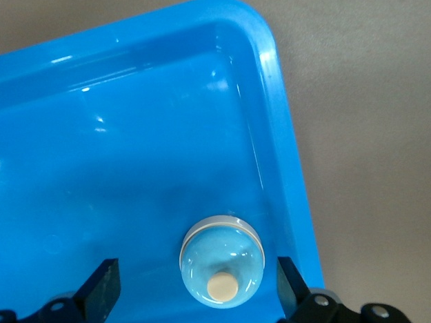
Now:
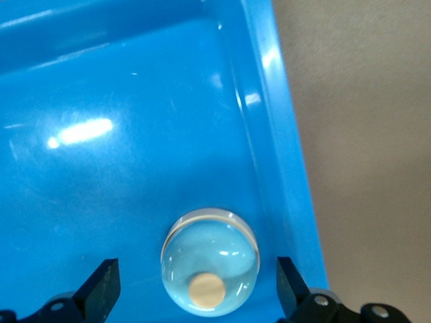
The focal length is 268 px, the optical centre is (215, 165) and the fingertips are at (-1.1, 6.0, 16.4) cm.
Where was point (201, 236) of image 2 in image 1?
[215, 240]
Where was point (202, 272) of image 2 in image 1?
[217, 272]
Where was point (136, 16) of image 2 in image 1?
[160, 51]
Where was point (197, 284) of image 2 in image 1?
[214, 281]
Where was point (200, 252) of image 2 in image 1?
[215, 254]
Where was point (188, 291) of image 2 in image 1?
[206, 287]
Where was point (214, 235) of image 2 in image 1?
[225, 240]
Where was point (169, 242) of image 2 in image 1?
[187, 245]
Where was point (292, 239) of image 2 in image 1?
[291, 238]
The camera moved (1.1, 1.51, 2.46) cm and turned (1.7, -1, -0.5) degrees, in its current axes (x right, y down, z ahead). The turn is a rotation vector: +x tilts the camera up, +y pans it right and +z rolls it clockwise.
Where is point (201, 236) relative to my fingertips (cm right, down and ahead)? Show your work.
In image 1: (215, 240)
Lens distortion: small
Corrected for the turn = (215, 240) rotated by (-1.7, 1, 0.5) degrees = (219, 249)
Disparity in x = 219 - 201 = 18 px
Pixels from centre = 219 - 215 = 4 px
Depth = (focal length * move right - pixels from centre * move ahead) / disparity = (268 * 1.1 - 4 * 2.46) / 18 = (294.8 - 9.84) / 18 = 284.96 / 18 = 15.8 cm
Right of the camera = (x - centre x) * depth / focal length = (201 - 215) * 15.8 / 268 = -0.8 cm
Down from the camera = (y - centre y) * depth / focal length = (236 - 165) * 15.8 / 268 = 4.2 cm
Offset = (right, down, depth) - fingertips = (-0.8, 4.2, 15.8) - (-1.1, 6.0, 16.4) = (0.3, -1.8, -0.6) cm
Between the fingers? no
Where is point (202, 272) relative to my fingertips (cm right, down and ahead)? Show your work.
In image 1: (217, 272)
Lens distortion: small
Corrected for the turn = (217, 272) rotated by (-1.7, 1, 0.5) degrees = (221, 281)
Disparity in x = 221 - 202 = 19 px
Pixels from centre = 221 - 215 = 6 px
Depth = (focal length * move right - pixels from centre * move ahead) / disparity = (268 * 1.1 - 6 * 2.46) / 19 = (294.8 - 14.76) / 19 = 280.04 / 19 = 14.7 cm
Right of the camera = (x - centre x) * depth / focal length = (202 - 215) * 14.7 / 268 = -0.7 cm
Down from the camera = (y - centre y) * depth / focal length = (272 - 165) * 14.7 / 268 = 5.9 cm
Offset = (right, down, depth) - fingertips = (-0.7, 5.9, 14.7) - (-1.1, 6.0, 16.4) = (0.4, -0.1, -1.7) cm
Between the fingers? yes
